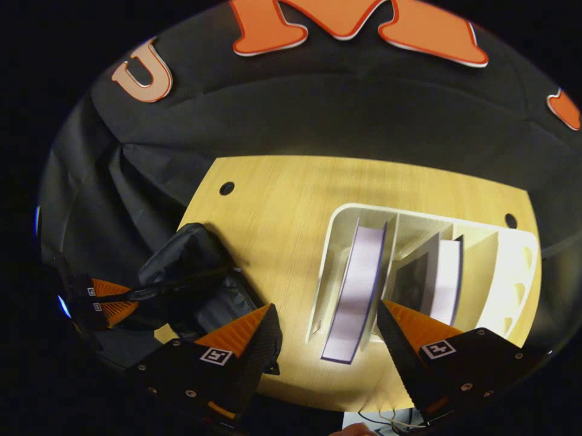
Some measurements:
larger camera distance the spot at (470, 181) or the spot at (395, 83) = the spot at (470, 181)
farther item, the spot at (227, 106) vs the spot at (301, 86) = the spot at (227, 106)
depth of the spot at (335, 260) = 0.367 m
